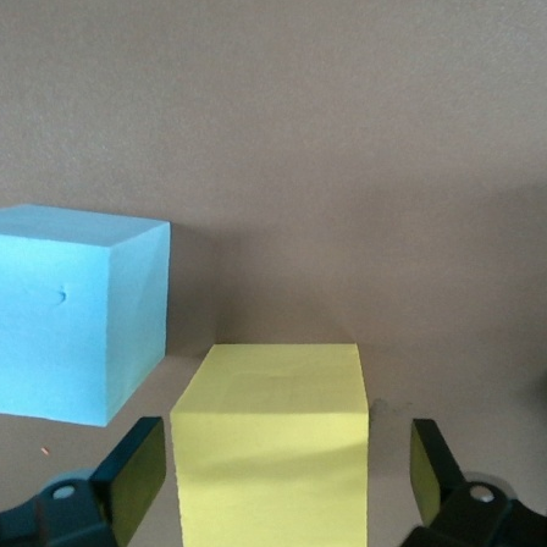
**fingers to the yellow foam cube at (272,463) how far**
Something like 1.5 centimetres.

